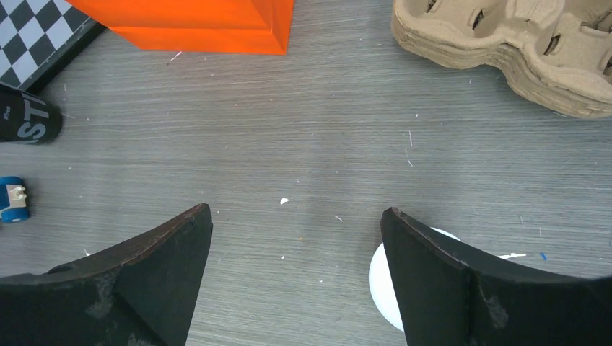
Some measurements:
sideways offset the black cup vs gripper
A: 34 centimetres to the right
B: 34 centimetres to the left
=> B
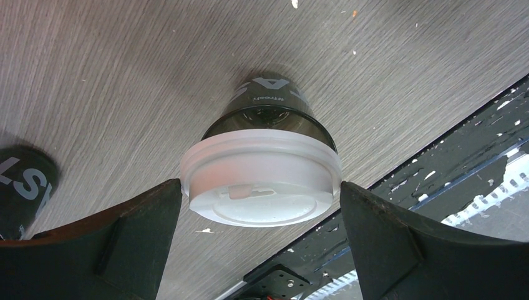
sideways offset the black cup at (x=28, y=169) vs gripper
A: 22 centimetres to the left
B: 22 centimetres to the right
=> A
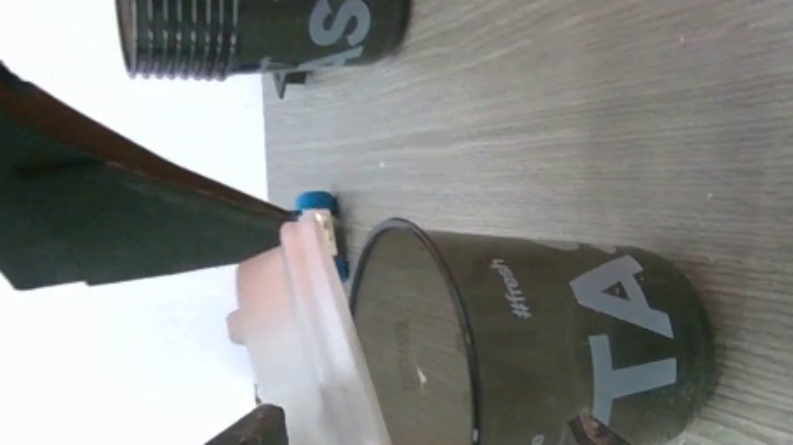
sideways offset the white sip lid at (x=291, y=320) vs gripper
A: 3 centimetres to the left
B: 3 centimetres to the right
=> A
